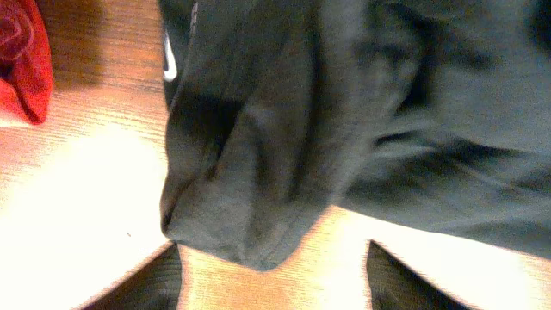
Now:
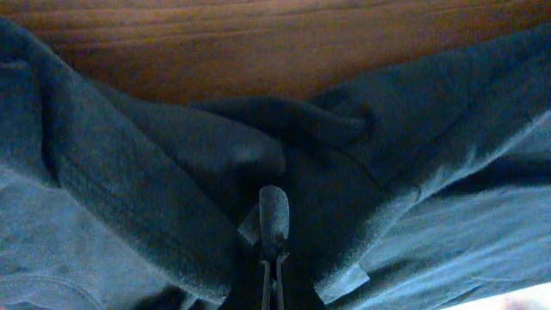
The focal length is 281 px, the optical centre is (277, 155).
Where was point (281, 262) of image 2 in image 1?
on the gripper
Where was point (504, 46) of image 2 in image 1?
out of view
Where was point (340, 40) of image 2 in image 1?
out of view
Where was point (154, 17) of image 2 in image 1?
out of view
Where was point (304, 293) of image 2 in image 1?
on the gripper
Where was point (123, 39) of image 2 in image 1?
out of view
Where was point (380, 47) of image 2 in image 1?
out of view
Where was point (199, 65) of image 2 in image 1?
out of view
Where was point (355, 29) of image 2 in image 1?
out of view
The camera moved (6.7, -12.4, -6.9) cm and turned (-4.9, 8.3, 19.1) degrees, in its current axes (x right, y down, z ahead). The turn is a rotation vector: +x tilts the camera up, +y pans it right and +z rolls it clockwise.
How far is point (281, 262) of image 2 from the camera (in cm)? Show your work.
In image 1: it moves with the camera, so can't triangulate
Depth by eye ≈ 7.5 cm
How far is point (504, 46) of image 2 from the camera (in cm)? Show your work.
In image 1: out of view, so can't triangulate
Depth by eye ≈ 17.0 cm
